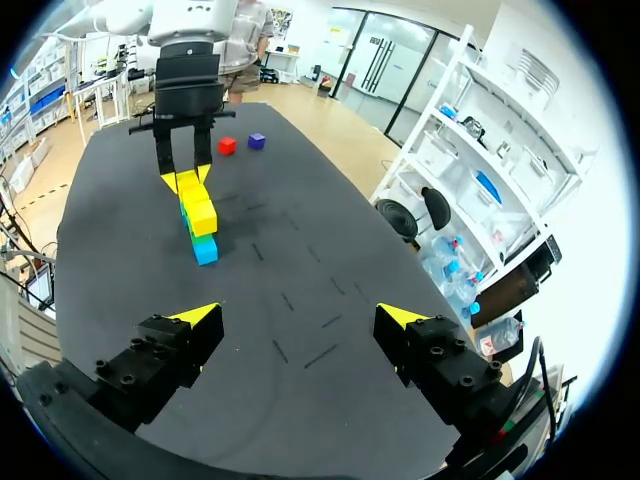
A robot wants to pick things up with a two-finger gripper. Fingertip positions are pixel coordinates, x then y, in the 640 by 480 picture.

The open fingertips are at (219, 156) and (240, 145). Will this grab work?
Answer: Yes

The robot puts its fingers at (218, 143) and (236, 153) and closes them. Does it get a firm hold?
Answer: Yes

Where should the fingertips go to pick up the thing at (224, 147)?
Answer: [[216, 153], [237, 144]]

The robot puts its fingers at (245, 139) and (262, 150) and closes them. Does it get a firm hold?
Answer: Yes

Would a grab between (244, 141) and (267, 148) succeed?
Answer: Yes

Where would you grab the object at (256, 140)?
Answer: [[244, 142], [267, 145]]

